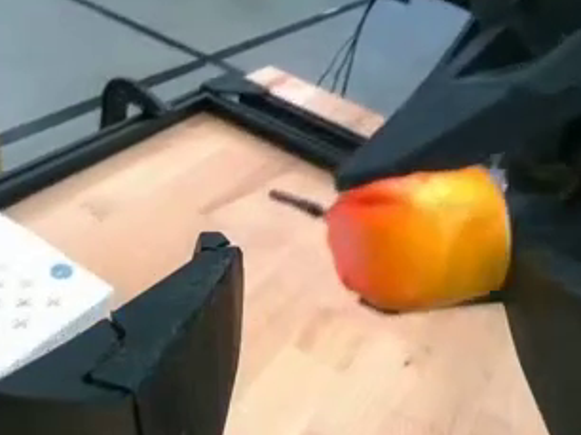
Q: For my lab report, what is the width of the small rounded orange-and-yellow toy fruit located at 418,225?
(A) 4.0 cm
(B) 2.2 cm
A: B
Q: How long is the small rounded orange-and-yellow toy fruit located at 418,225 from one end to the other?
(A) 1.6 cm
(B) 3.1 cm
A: B
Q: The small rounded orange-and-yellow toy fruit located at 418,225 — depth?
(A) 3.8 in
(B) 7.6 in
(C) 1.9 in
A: A
